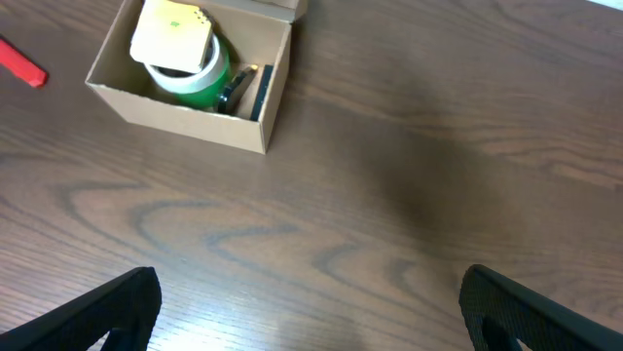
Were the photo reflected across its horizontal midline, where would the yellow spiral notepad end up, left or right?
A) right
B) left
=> B)
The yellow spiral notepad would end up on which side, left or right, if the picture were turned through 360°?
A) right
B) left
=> B)
